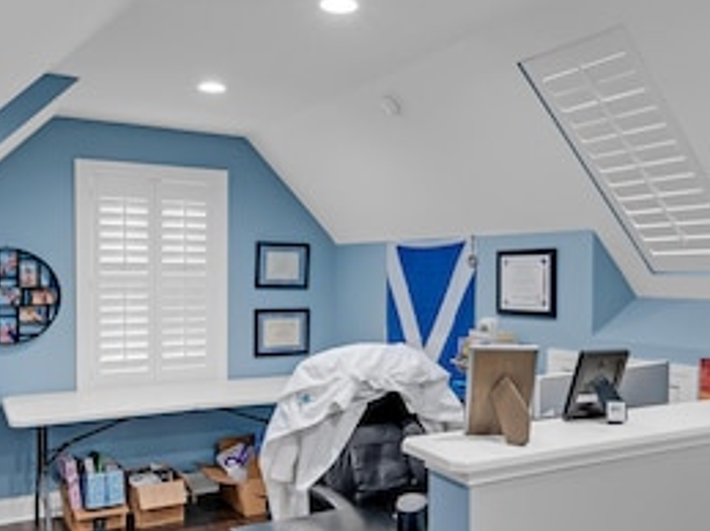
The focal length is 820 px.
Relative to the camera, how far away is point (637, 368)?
258 centimetres

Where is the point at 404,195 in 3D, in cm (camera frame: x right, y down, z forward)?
(29, -38, 479)

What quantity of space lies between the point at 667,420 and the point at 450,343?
3073 mm

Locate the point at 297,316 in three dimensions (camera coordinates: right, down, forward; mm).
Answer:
(-410, 388, 5940)

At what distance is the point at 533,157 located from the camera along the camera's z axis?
366 centimetres

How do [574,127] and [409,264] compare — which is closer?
[574,127]

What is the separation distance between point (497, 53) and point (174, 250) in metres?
2.91

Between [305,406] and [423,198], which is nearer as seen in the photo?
[305,406]

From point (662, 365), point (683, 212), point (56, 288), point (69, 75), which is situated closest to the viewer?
point (662, 365)

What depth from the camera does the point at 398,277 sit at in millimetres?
5269

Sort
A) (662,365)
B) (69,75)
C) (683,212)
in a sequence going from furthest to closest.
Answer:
(69,75) > (683,212) > (662,365)

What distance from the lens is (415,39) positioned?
3.34 meters

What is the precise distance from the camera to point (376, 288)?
553 cm

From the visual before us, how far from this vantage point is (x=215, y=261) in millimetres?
5599

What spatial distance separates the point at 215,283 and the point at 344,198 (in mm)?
1054

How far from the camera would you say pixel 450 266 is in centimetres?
480

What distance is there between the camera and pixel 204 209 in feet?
18.2

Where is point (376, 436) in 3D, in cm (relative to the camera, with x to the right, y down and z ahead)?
(10, 74, 342)

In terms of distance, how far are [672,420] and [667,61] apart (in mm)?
1434

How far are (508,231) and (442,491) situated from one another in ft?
9.83

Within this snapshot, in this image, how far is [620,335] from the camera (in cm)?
371

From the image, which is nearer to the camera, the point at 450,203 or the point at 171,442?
the point at 450,203

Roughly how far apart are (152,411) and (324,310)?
1759 mm
